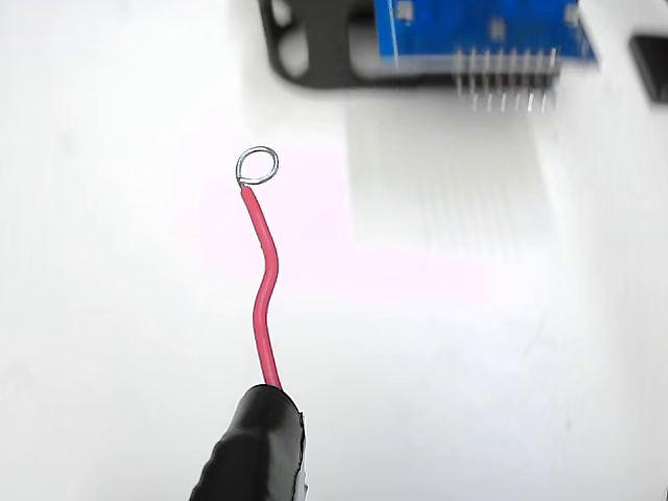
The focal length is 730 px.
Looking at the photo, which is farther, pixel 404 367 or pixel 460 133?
pixel 460 133

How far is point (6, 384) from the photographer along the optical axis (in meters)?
0.292

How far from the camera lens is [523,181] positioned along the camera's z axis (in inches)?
13.09

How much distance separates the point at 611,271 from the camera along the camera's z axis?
307 millimetres

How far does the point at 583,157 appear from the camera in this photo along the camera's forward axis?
0.338 m

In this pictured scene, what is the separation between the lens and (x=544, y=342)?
293 mm

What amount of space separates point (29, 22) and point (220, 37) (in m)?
0.147

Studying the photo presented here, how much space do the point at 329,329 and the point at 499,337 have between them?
0.234ft

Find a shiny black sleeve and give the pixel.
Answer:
(256, 449)

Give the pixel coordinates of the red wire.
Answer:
(264, 296)

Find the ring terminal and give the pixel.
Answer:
(258, 165)

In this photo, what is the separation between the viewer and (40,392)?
0.951ft

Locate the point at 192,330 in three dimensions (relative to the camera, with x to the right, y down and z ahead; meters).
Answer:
(-0.069, 0.034, 0.303)

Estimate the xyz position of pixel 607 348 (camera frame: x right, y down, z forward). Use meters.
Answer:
(0.109, 0.041, 0.289)

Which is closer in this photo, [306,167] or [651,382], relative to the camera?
[651,382]

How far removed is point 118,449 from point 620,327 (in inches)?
8.73

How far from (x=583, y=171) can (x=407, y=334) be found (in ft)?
0.398

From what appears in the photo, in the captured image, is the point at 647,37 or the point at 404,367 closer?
the point at 404,367

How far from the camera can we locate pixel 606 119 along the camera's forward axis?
0.349 m

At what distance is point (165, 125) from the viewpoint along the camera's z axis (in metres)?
0.360
